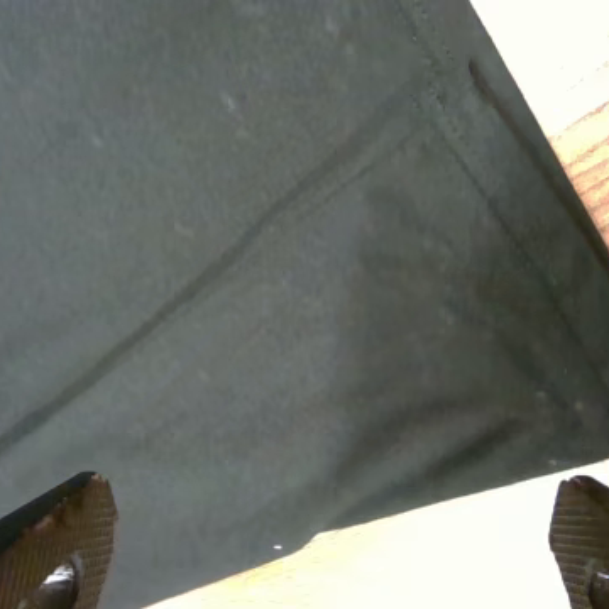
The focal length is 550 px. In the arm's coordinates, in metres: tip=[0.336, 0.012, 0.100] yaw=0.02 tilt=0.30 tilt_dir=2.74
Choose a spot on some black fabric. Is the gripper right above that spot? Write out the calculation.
Black fabric: pixel (207, 268)
Spot straight below the gripper: (416, 312)
Gap right in the picture ~ -0.083 m
Gap up in the picture ~ 0.010 m
Picture right, in the arm's axes = (cos(yaw), sin(yaw)) = (cos(0.02), sin(0.02)) = (1.000, 0.020)
Picture up, in the arm's axes = (-sin(yaw), cos(yaw)) = (-0.020, 1.000)
Move = gap right * picture right + gap up * picture up = -0.083 * (1.000, 0.020) + 0.010 * (-0.020, 1.000) = (-0.083, 0.008) m
Target = tip + move = (0.336, 0.012) + (-0.083, 0.008) = (0.253, 0.020) m
Length of the move = sqrt((-0.083)**2 + 0.008**2) = 0.083 m
Lined up (within 0.02 m)? 0.083 >= 0.02, so no
